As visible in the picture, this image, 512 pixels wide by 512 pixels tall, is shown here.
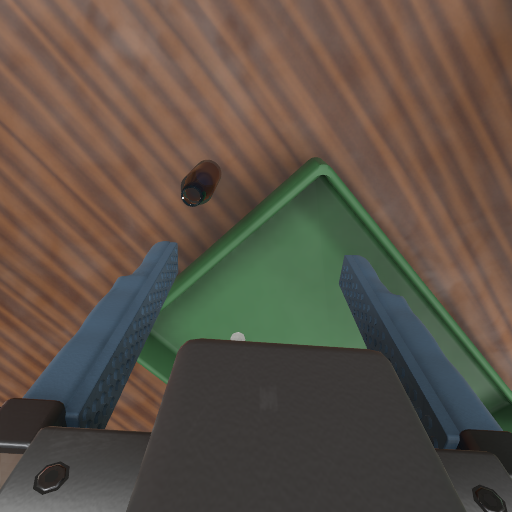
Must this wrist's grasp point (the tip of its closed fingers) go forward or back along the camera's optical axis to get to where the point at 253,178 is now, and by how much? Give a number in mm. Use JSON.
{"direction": "forward", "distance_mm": 163}

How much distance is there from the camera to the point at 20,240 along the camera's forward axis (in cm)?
36.0

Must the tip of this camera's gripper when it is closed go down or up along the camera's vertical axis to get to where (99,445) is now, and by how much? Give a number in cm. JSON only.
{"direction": "down", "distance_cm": 2.8}

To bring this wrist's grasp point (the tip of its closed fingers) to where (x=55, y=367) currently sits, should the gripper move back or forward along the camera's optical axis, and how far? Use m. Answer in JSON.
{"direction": "back", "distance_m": 0.084}

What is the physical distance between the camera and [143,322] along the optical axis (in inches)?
4.55

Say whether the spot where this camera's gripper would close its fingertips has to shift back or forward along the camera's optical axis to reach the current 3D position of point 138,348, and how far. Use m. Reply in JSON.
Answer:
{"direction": "back", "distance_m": 0.058}

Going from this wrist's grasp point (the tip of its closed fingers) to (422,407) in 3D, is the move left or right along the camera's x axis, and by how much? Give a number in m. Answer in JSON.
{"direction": "right", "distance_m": 0.040}

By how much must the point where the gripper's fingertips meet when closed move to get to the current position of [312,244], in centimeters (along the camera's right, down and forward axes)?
(5.7, -1.6, 18.5)

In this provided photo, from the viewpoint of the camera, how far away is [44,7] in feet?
0.903

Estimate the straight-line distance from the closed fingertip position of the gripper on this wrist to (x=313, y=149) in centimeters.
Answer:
19.1

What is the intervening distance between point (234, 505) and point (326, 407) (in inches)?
0.59

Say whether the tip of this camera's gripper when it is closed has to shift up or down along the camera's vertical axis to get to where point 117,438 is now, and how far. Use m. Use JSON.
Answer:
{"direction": "down", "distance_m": 0.027}

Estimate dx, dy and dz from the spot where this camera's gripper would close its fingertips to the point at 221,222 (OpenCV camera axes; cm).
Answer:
(-3.8, -3.8, 18.1)

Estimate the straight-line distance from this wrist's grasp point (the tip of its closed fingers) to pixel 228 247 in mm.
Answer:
142

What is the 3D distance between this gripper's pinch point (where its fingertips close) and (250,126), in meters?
0.189

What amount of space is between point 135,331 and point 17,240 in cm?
33.3

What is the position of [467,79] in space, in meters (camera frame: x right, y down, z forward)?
(0.184, -0.153, 0.294)

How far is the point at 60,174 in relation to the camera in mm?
331

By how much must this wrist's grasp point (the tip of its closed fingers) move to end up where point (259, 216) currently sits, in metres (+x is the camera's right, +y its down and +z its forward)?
(0.001, -0.038, 0.129)

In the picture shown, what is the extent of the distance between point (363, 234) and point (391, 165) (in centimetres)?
7.1
